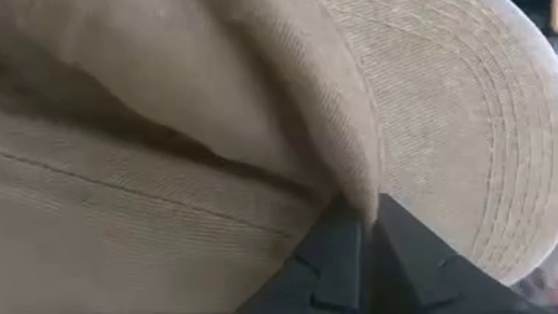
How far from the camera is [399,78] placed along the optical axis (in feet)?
0.372

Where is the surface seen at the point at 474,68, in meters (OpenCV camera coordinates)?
(0.049, -0.022, 0.114)

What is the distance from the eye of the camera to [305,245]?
0.259 feet

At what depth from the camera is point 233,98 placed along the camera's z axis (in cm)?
10.5

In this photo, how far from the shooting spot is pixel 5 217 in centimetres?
12.6

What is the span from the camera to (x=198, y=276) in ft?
0.397

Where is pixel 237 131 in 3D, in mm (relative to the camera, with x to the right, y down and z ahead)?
(-9, -6, 108)

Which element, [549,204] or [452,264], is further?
[549,204]

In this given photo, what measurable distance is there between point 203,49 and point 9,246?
73 mm

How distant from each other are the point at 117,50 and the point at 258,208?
4.8cm

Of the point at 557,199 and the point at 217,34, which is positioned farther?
the point at 557,199

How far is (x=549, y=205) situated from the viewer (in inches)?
4.84

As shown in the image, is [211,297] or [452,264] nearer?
[452,264]

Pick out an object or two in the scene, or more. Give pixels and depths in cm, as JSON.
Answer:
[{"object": "tan corduroy hat", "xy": [290, 59], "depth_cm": 9.9}]

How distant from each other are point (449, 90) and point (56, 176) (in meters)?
0.100

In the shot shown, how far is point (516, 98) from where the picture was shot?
11.6cm

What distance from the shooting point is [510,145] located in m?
0.119

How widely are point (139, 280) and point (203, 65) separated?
0.188 feet
